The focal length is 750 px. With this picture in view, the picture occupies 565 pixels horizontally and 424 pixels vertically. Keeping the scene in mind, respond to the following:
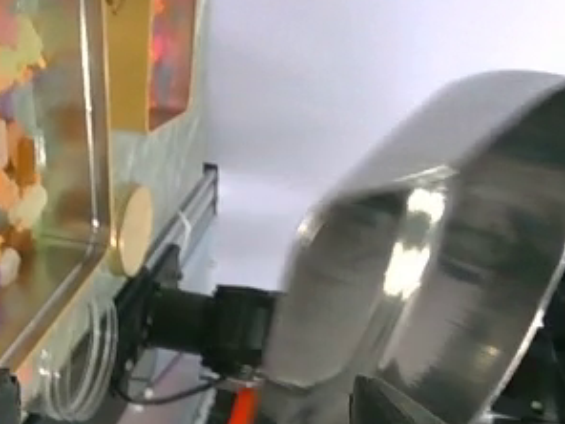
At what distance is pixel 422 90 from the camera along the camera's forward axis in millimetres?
906

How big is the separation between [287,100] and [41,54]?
0.529m

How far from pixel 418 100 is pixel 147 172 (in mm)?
361

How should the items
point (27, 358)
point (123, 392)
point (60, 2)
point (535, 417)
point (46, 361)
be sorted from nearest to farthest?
point (27, 358) < point (60, 2) < point (46, 361) < point (535, 417) < point (123, 392)

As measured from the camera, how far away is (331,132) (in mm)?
946

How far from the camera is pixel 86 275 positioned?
0.447m

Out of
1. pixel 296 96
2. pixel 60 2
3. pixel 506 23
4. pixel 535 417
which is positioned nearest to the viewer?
pixel 60 2

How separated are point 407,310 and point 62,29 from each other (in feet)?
0.907

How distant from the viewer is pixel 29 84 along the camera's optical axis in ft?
1.391

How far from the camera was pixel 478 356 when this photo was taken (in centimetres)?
23.6

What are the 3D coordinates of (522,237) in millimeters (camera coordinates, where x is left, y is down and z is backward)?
(-75, 9, -244)

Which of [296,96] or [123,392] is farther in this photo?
[296,96]

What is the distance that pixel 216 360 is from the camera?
2.321 ft

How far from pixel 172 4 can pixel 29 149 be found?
0.751 feet

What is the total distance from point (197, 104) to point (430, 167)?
2.335 ft

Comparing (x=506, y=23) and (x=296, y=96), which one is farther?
(x=296, y=96)

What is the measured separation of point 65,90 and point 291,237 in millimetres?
607

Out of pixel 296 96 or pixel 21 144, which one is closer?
pixel 21 144

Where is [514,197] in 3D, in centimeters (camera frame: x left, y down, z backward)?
(-7.1, -0.4, -24.1)

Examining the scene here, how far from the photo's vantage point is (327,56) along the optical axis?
35.72 inches

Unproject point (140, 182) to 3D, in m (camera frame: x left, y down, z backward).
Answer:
(0.133, -0.027, -0.695)

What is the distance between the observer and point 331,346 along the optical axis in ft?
0.739

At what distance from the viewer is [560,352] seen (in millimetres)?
303
